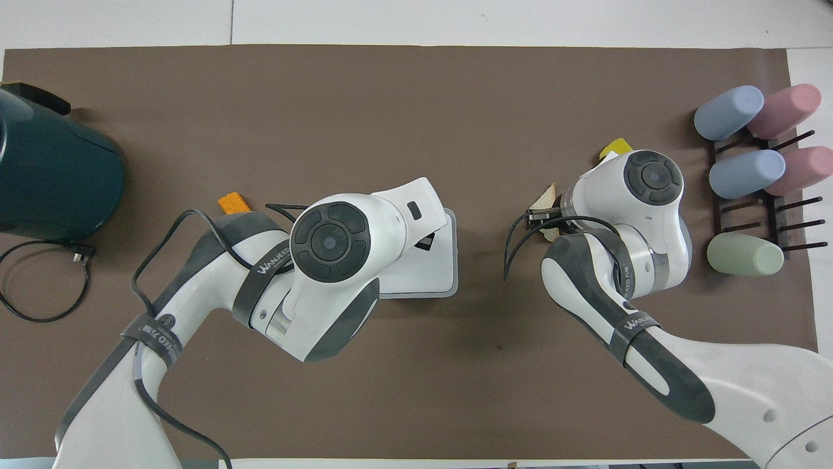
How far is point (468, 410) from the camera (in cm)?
81.8
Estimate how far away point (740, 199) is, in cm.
82.8
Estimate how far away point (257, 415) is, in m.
0.816
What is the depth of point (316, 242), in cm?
37.8
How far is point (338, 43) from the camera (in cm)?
89.6
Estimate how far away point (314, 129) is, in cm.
88.3
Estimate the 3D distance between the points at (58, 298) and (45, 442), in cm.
25.9
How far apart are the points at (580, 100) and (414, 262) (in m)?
0.478
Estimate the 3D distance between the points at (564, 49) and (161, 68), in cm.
80.9
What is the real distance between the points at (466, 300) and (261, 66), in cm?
61.6
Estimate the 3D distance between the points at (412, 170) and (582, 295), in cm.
45.5
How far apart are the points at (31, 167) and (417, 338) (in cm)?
66.7
